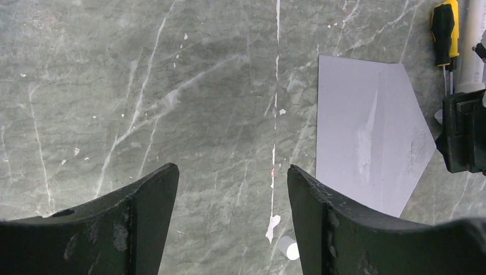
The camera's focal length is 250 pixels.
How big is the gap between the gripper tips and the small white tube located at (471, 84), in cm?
41.6 cm.
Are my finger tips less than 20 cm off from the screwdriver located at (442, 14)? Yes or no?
No.
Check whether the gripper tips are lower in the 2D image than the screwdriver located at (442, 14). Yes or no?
Yes.
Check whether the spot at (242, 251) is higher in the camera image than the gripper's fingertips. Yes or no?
No.
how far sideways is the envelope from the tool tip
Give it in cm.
Right 18.8 cm.
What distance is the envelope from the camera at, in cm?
33.3 cm.
